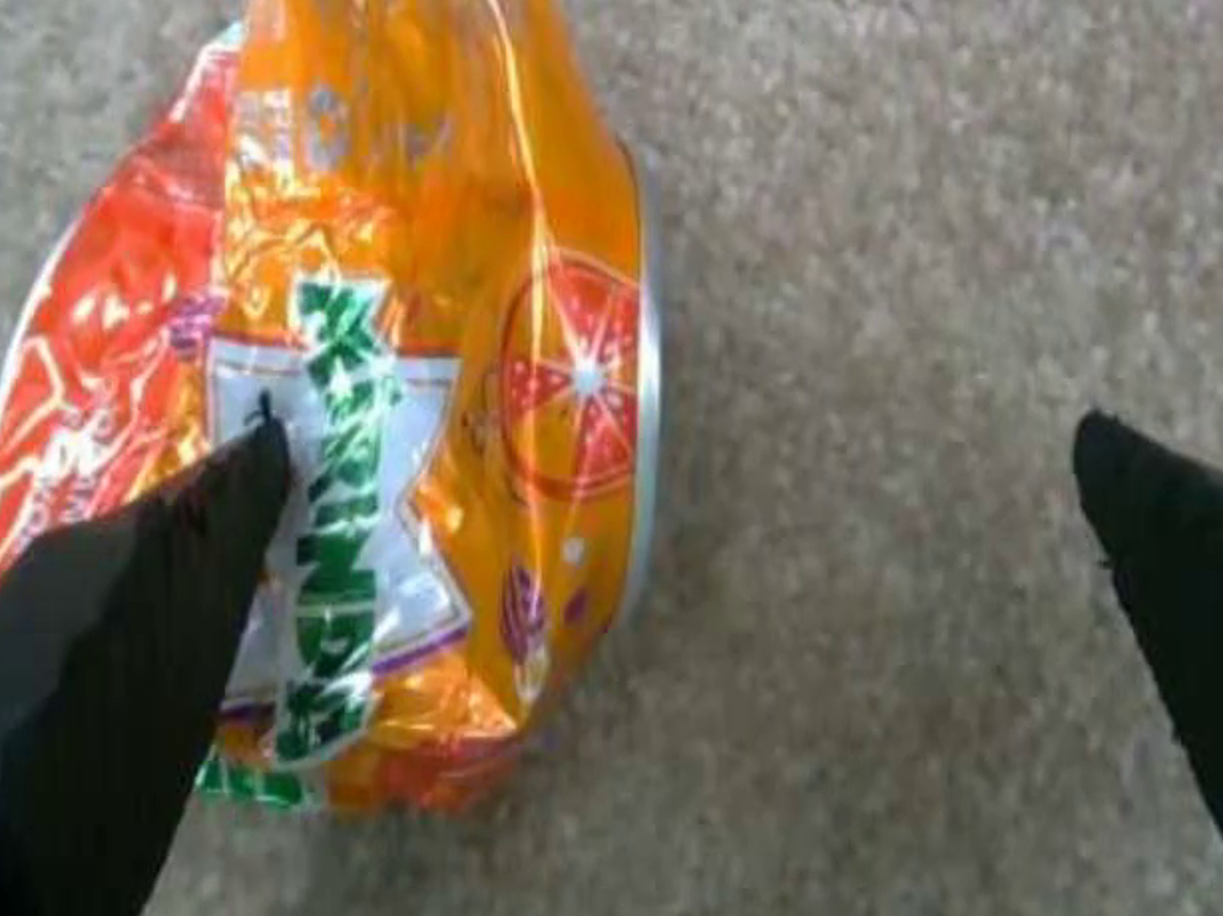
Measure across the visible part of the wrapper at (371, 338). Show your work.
Real size ≈ 8.2 cm
Edge pixels: (105, 184), (652, 501)
Size in the image = sqrt((652 - 105)^2 + (501 - 184)^2) = 632 px
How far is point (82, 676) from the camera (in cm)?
7.9
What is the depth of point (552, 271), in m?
0.114
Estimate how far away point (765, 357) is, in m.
0.143
